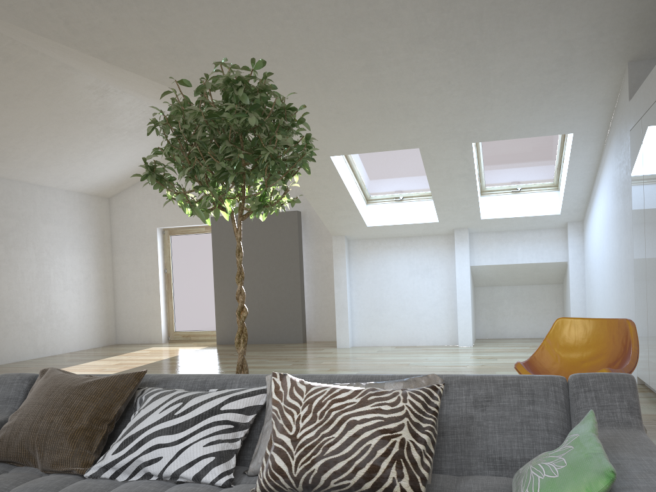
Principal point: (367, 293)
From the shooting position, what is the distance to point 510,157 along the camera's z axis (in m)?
7.16

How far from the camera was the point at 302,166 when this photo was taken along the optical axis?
8.39ft

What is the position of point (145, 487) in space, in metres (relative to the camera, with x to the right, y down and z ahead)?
(-0.69, 0.60, 1.76)

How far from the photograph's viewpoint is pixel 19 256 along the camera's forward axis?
873cm

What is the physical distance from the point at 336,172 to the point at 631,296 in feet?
11.9

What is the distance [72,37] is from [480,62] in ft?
11.9

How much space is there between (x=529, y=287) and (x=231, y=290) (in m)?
5.01

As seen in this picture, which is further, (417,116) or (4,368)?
(4,368)

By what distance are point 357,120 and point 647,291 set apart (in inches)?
129

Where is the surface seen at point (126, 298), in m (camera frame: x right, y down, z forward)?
(-4.55, 0.10, 10.75)

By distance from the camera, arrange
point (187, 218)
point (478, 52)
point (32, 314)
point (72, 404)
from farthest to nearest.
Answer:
point (187, 218)
point (32, 314)
point (478, 52)
point (72, 404)

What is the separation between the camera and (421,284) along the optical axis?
8.56 metres

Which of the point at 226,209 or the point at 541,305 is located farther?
the point at 541,305

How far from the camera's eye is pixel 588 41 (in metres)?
4.80

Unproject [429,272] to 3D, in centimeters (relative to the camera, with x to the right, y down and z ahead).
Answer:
(93, -31, 853)

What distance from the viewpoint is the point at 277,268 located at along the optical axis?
9668 mm

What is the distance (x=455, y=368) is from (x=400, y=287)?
8.17ft

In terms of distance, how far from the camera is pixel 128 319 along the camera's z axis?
10.8 metres

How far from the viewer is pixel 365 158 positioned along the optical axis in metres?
7.34

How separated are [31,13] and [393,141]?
3525mm

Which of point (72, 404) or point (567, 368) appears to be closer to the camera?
point (72, 404)

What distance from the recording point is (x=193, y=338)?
10651 mm

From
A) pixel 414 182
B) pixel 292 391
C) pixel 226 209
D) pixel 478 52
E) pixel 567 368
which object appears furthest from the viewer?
pixel 414 182
